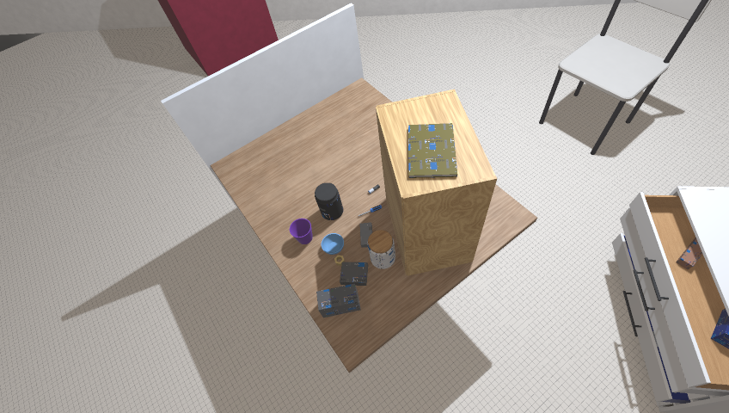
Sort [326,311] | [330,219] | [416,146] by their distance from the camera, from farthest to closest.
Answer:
[330,219], [326,311], [416,146]

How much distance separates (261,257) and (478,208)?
1.563 meters

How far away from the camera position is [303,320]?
2015mm

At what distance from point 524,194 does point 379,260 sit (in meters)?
1.388

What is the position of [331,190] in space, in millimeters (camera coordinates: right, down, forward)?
(-119, -57, 1371)

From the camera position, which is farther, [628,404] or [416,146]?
[628,404]

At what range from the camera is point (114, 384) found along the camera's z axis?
1.945m

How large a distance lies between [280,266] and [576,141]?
2.088 m

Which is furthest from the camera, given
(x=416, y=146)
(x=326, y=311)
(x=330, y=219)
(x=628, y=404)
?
(x=628, y=404)

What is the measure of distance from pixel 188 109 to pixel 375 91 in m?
0.838

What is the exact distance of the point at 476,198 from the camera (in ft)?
3.186

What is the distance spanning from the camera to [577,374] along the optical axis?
68.29 inches

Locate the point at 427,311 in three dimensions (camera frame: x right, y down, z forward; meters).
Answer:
(0.326, 0.544, 1.967)

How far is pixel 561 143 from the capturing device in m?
2.463

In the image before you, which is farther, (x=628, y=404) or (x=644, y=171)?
(x=644, y=171)

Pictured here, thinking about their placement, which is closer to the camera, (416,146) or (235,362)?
(416,146)

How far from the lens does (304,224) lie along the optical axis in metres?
1.414

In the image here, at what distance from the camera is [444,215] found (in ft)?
3.324

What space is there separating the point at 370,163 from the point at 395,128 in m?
0.559

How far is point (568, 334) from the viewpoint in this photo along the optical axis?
6.011ft

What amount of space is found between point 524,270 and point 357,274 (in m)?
1.147

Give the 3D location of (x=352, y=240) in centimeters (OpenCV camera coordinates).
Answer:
(-4.3, 12.5, 140.4)

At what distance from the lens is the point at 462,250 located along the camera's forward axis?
1.217m
